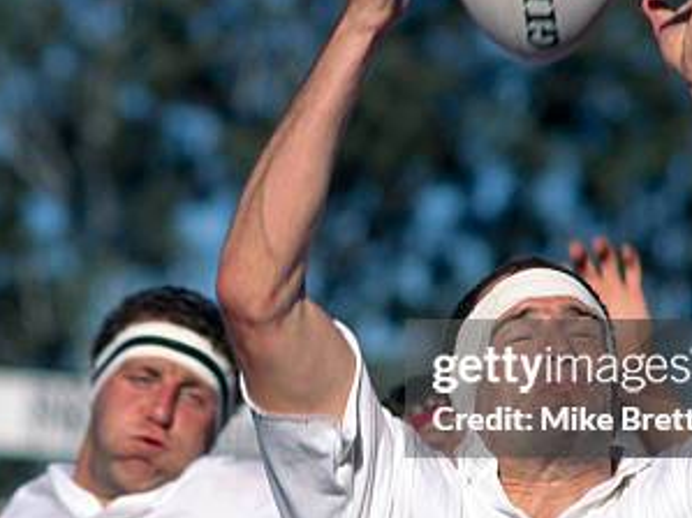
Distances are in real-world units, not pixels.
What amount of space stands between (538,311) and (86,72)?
5703 centimetres

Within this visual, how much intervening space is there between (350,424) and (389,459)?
0.82ft

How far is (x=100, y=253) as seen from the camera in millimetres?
63772

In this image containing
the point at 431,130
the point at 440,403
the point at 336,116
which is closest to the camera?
the point at 336,116

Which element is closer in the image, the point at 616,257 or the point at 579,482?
the point at 579,482

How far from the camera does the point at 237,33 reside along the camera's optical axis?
64.5 m

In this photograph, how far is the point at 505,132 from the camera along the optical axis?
63.1 m

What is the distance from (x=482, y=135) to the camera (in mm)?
63461

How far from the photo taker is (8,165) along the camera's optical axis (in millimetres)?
65556

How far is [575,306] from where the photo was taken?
7.63m

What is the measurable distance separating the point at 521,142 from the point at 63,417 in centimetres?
1808

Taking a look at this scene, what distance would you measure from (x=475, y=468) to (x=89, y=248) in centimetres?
5657

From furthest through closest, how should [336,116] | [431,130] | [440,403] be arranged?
[431,130] → [440,403] → [336,116]

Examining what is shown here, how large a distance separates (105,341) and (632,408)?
99.3 inches

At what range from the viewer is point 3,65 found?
211ft

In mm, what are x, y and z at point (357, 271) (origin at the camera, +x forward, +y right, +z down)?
(64012, 158, 173)

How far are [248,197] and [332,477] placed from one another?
1.48 feet

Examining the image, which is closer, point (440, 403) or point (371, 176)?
point (440, 403)

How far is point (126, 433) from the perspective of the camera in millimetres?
11051

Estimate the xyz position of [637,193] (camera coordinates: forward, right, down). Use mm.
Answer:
(63747, 3952, -894)

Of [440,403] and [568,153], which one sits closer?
[440,403]

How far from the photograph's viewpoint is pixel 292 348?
7.13 m

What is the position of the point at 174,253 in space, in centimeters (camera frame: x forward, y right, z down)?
(6313, -230, -8)
